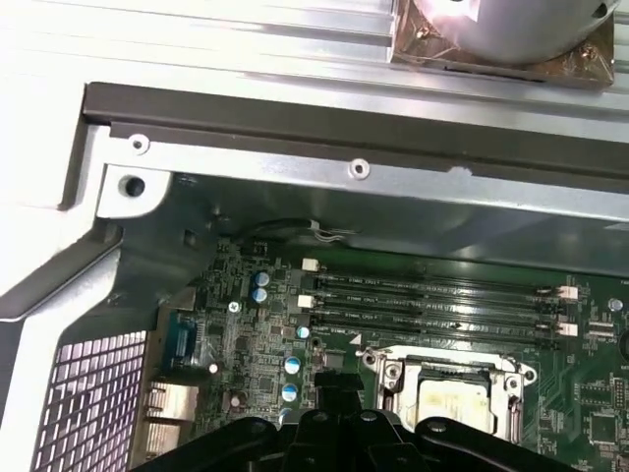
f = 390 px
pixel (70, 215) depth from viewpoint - 0.087 m
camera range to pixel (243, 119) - 0.089 m
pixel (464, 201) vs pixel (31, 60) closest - Pixel (464, 201)
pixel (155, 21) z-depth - 0.281 m
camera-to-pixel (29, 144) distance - 0.085 m
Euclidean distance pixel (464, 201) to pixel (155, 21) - 0.287 m
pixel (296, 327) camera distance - 0.232 m
